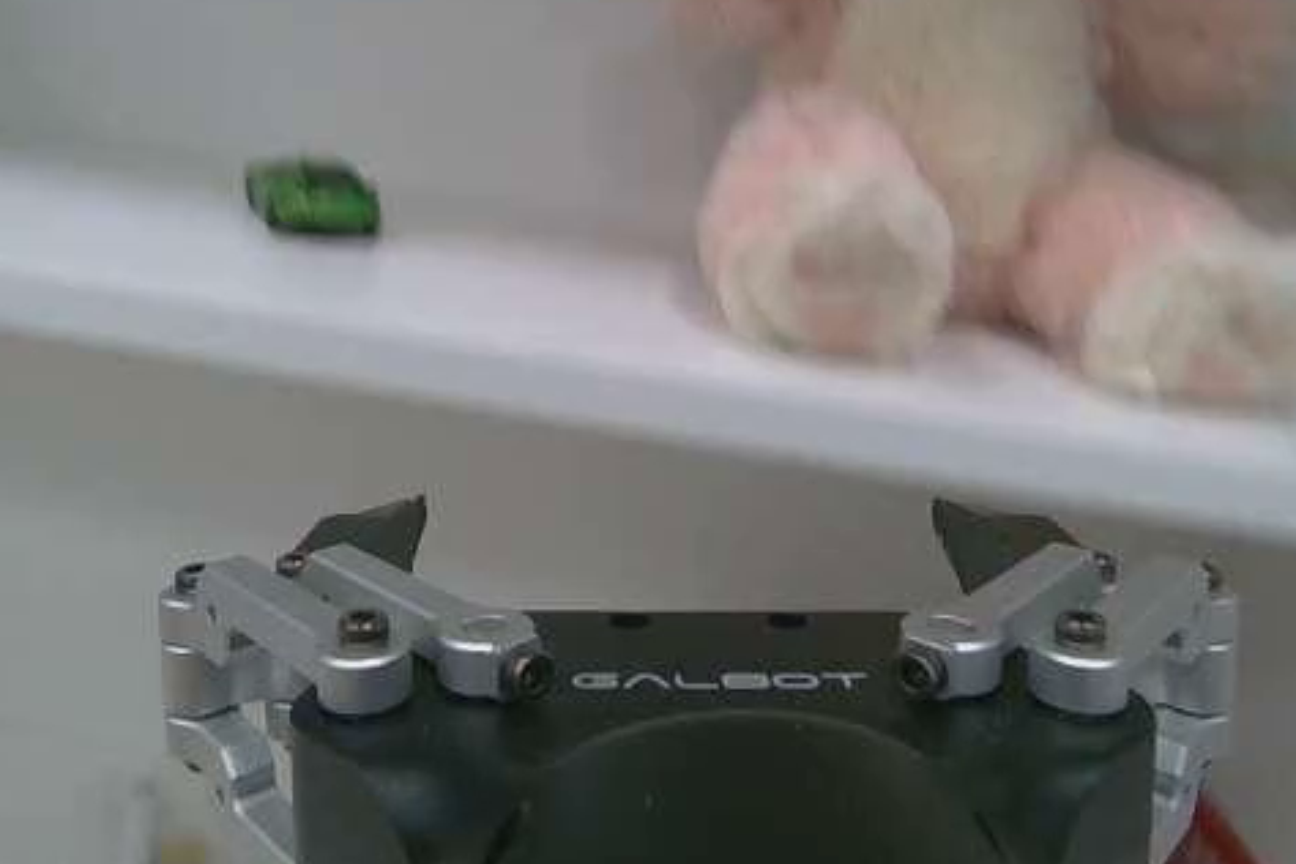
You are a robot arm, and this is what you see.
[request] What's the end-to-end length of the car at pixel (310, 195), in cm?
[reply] It's 4.9 centimetres long.
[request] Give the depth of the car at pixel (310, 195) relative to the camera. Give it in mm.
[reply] I'd say 378 millimetres.
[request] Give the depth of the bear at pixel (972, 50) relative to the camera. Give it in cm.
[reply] Estimated at 36.9 centimetres.
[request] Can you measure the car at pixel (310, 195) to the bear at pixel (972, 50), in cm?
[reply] Around 23.7 centimetres, point to point.
